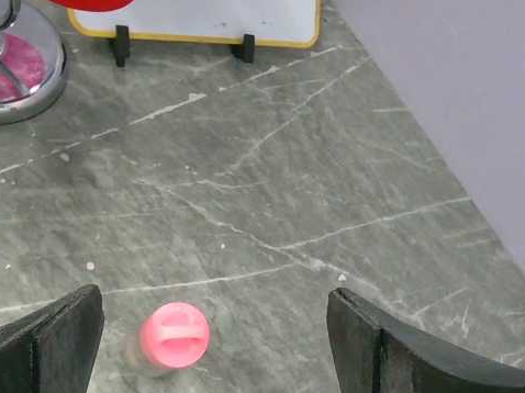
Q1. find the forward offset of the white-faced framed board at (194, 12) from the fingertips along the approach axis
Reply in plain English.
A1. To be level with the white-faced framed board, the gripper must still advance 41.7 cm.

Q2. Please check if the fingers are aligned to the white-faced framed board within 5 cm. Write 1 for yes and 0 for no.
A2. 0

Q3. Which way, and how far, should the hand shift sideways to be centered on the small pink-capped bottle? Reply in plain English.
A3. For the fingers to line up with the small pink-capped bottle, the hand should shift 3.3 cm left.

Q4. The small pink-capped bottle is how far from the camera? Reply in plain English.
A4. The z-distance from the camera to the small pink-capped bottle is 26.8 cm.

